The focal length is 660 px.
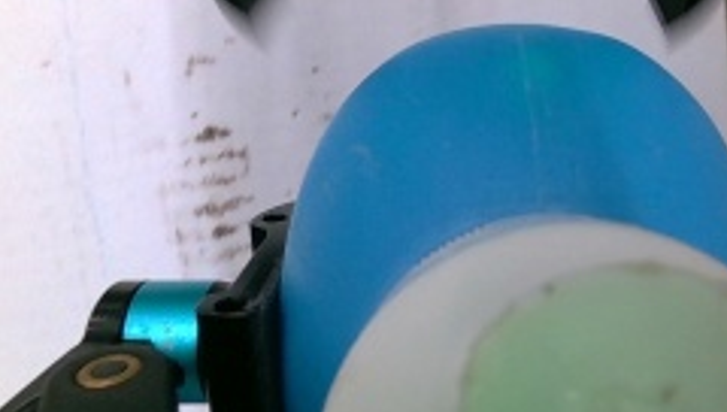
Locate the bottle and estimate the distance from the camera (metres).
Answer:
[513,219], 0.070 metres

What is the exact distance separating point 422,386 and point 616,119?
43mm

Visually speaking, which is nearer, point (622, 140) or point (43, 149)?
point (622, 140)

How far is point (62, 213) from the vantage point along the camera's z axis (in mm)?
327

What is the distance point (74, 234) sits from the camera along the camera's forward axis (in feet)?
1.071

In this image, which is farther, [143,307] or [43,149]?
[43,149]

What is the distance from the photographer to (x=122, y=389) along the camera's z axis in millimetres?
73

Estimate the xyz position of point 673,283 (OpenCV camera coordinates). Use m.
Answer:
(0.028, 0.007, 0.056)

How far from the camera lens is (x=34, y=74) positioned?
0.327m

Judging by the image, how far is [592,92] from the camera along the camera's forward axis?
8.1 cm

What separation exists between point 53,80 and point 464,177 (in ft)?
0.980

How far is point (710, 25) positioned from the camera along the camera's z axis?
0.279 metres

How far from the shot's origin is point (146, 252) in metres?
0.321

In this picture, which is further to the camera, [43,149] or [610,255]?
[43,149]

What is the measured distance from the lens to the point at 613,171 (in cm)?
7.5

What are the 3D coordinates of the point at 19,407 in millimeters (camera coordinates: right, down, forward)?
(-38, 23, 78)

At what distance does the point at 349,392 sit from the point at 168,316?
0.036 metres

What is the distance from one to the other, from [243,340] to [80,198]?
0.270 m
